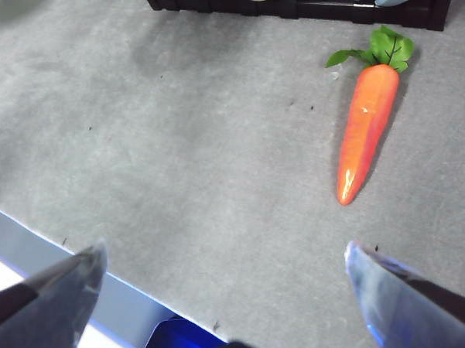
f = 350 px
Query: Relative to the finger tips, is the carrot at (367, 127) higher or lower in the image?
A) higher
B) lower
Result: A
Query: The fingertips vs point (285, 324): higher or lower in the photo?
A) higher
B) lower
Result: A
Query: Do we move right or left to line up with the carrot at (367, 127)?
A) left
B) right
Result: B
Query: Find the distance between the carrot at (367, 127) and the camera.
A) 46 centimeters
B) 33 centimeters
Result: B
